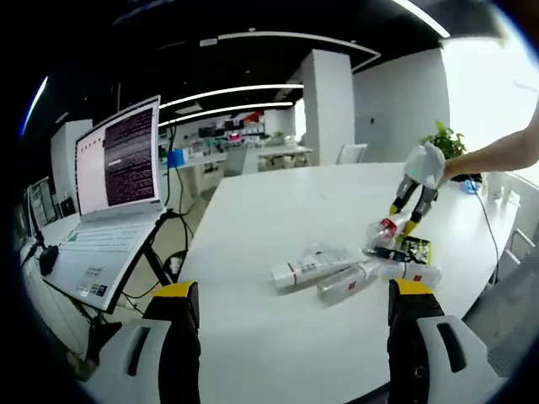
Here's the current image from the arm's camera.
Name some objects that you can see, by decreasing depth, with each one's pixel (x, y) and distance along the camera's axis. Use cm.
green potted plant: [277, 138], 405.3 cm
blue box: [175, 156], 220.6 cm
white chair: [349, 154], 132.9 cm

